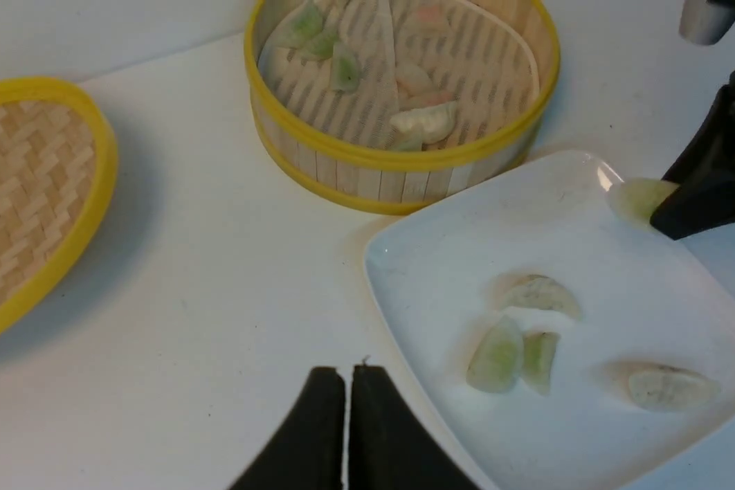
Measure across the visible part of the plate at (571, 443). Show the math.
Actual size ≈ 23.7 cm
Opposite edges: (489, 180), (653, 468)
Size in the image = √((653 − 489)² + (468 − 180)²) = 331 px
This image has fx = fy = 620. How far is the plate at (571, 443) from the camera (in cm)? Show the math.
Depth = focal length × actual size / size in the image = 620 × 23.7 / 331 = 44.4 cm
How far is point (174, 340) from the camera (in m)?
0.45
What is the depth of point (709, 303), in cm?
47.4
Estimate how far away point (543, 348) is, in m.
0.45
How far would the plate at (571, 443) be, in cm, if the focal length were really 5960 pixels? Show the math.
Depth = focal length × actual size / size in the image = 5960 × 23.7 / 331 = 426.7 cm
